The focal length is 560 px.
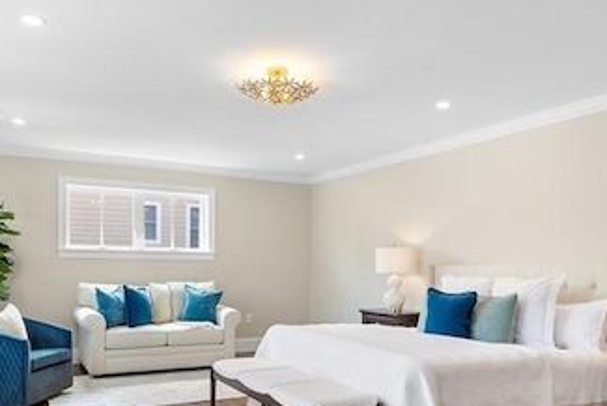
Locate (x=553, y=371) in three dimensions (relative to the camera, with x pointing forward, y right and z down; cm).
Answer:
(343, 154, 105)

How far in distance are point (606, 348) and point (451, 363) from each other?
4.76ft

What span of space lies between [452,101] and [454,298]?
4.99ft

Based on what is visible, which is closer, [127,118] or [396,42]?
[396,42]

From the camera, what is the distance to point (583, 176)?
4.46m

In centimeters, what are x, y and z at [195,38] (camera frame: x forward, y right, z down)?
(327, -62, -92)

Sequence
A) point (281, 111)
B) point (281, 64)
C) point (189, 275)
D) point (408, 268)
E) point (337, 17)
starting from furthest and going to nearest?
point (189, 275) → point (408, 268) → point (281, 111) → point (281, 64) → point (337, 17)

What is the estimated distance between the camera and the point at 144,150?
6.26m

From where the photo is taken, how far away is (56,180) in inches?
249

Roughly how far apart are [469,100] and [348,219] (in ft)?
9.76

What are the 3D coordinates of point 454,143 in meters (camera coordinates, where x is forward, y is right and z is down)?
(5.62, 1.47, -0.56)

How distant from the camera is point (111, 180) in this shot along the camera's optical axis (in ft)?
21.8

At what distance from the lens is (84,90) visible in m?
4.21

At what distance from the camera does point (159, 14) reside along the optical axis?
2972mm

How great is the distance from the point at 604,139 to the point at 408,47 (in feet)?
6.32

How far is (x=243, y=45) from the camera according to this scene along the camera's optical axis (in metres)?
3.39

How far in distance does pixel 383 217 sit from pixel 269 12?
390 cm

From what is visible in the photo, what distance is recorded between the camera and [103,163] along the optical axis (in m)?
6.62

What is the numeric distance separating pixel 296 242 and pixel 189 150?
2.28m

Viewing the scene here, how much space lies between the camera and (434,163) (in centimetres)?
590

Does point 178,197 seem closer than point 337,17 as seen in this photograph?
No

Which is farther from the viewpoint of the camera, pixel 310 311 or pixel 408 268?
pixel 310 311

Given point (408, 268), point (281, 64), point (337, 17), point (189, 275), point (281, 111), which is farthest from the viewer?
point (189, 275)
